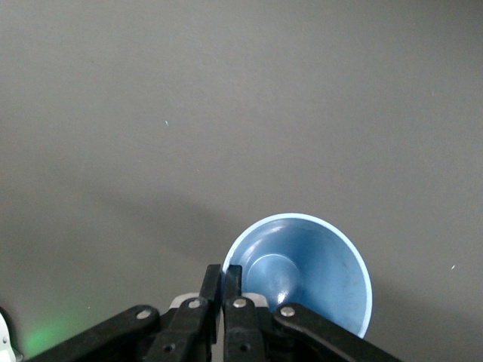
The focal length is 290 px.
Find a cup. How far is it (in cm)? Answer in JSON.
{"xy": [302, 268], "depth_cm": 20.4}
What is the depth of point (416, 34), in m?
0.35
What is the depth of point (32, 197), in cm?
54.9
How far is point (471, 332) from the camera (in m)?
0.33
